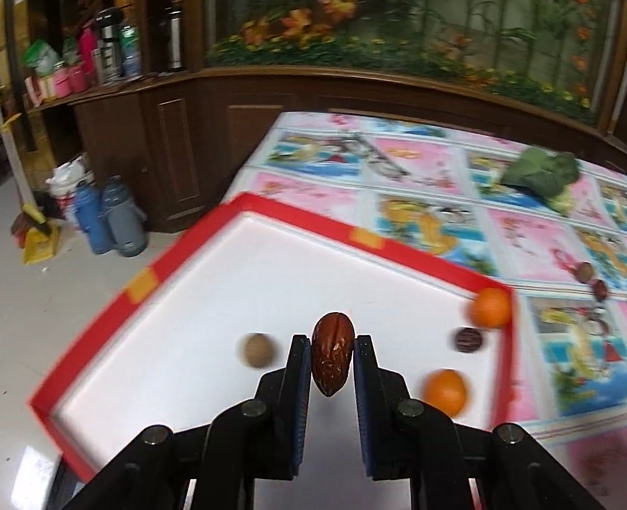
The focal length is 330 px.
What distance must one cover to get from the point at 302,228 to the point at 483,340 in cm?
17.4

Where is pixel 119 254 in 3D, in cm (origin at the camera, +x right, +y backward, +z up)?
(-91.5, -135.8, 0.7)

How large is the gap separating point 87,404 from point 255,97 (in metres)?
1.19

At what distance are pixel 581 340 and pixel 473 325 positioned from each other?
0.12 metres

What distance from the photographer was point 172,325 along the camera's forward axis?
0.21 meters

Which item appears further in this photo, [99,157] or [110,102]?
[99,157]

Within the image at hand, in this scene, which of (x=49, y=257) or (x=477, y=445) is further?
(x=49, y=257)

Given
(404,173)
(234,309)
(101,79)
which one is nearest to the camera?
(234,309)

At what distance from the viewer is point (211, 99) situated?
3.769ft

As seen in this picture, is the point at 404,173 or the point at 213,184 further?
the point at 213,184

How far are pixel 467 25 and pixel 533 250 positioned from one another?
108.7 centimetres

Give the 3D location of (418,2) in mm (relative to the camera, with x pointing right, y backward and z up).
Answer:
(361, -881, 909)

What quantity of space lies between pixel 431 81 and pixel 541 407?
1149 millimetres

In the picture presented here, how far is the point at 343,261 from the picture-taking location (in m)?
0.27

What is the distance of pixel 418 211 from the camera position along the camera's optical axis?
1.135 ft

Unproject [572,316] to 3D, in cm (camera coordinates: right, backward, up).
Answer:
(24.1, -23.2, -5.7)

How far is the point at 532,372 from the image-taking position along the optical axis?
19.6 centimetres

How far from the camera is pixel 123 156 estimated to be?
1190 mm

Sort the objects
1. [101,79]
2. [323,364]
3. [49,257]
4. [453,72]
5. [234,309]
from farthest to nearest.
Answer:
[49,257] → [101,79] → [453,72] → [234,309] → [323,364]

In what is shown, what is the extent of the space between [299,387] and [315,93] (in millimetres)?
1186

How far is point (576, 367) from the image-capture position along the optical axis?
19.3 centimetres

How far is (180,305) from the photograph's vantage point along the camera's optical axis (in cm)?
22.3

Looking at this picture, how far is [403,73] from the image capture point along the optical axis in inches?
41.05
